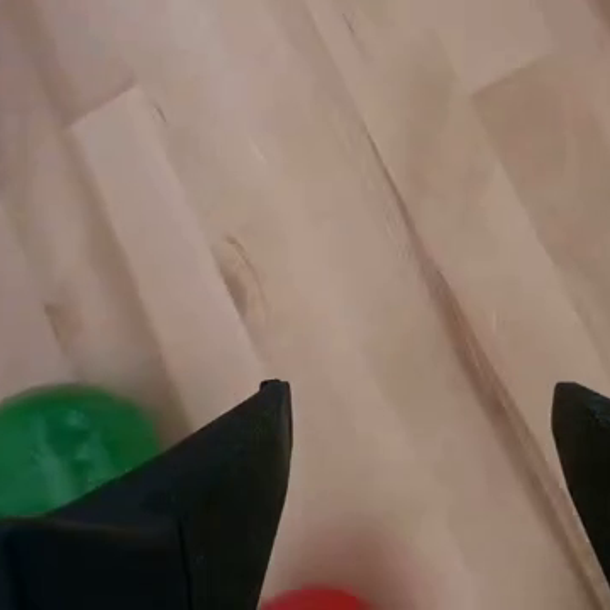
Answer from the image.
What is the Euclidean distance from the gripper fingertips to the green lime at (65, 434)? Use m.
0.170 m
